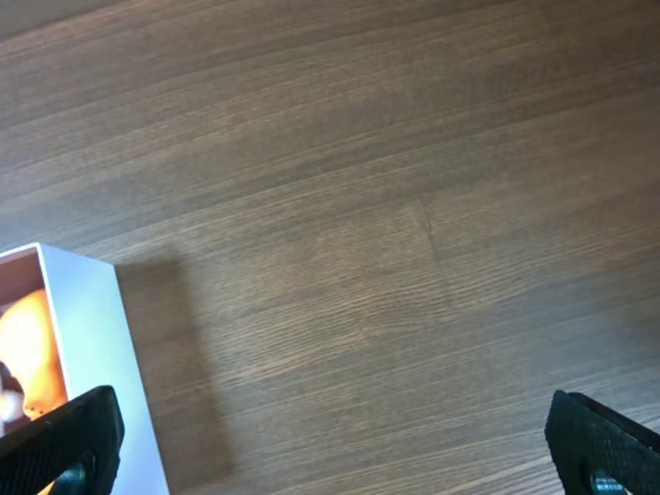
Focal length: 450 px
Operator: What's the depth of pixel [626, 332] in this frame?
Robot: 0.342 m
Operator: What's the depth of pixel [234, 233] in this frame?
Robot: 0.384 m
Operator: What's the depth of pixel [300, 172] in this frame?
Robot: 0.391 m
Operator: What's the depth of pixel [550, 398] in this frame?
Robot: 0.336 m
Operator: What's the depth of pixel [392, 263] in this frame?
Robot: 0.368 m
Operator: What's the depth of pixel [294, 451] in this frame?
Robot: 0.342 m
